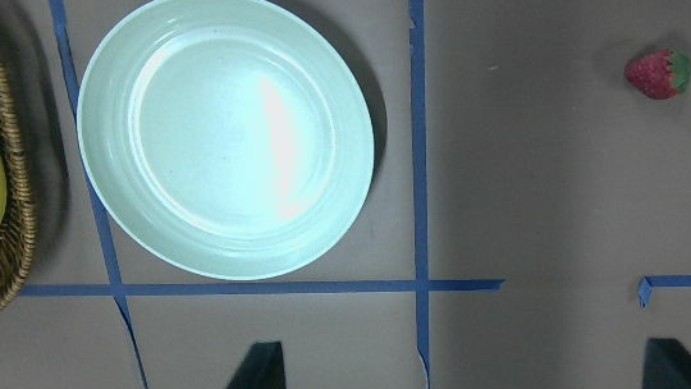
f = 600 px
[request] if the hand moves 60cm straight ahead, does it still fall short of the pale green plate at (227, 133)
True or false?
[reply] False.
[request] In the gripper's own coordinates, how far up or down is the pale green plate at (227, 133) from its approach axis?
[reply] Up by 3.6cm.
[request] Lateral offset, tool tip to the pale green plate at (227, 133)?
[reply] Left by 15.2cm.
